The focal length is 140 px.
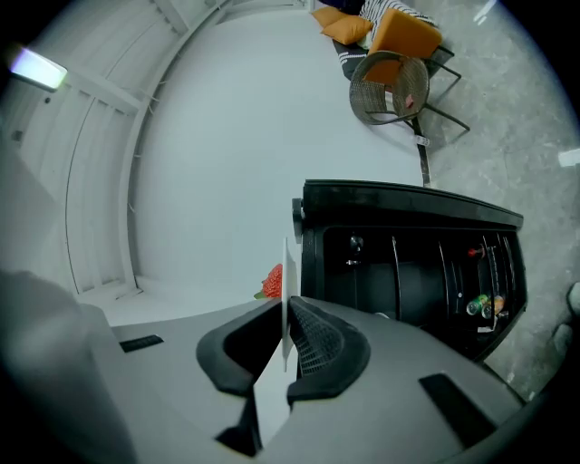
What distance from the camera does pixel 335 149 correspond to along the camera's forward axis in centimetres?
75.9

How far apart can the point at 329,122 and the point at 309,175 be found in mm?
403

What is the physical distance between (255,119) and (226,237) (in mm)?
845

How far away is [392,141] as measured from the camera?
712mm

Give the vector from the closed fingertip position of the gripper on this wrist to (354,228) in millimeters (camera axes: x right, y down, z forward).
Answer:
(117, -58, 113)

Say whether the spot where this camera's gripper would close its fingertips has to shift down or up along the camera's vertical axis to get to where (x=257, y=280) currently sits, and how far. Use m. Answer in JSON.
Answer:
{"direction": "down", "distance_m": 0.273}

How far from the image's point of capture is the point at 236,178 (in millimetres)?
825

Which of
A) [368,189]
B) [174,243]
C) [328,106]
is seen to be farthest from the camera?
[174,243]

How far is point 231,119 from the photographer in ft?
2.588

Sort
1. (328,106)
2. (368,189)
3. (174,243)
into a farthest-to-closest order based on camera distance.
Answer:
(174,243) → (328,106) → (368,189)

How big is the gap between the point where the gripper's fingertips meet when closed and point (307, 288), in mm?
92

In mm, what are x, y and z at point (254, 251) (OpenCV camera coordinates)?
(-226, 128, 856)

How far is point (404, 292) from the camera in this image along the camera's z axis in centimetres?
42.5

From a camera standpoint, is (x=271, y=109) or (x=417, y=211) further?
(x=271, y=109)

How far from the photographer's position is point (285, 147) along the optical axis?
0.783 m

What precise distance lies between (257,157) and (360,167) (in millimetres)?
649

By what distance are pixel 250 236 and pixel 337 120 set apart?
3.170 ft

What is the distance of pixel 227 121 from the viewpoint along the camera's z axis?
793 millimetres

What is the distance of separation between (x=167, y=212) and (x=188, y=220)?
0.839 feet

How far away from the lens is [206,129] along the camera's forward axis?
0.809 meters

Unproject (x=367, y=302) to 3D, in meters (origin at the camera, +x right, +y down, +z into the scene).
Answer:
(0.285, 0.259, 0.431)

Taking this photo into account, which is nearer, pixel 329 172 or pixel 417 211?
pixel 417 211

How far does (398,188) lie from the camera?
0.167m

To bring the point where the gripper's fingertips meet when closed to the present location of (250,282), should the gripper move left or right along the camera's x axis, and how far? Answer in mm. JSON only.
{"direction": "left", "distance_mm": 257}

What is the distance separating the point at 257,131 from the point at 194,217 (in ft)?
2.446

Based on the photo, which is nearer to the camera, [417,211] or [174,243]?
[417,211]

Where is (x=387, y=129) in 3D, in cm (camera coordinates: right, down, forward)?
(68.4, -71.7, 70.5)
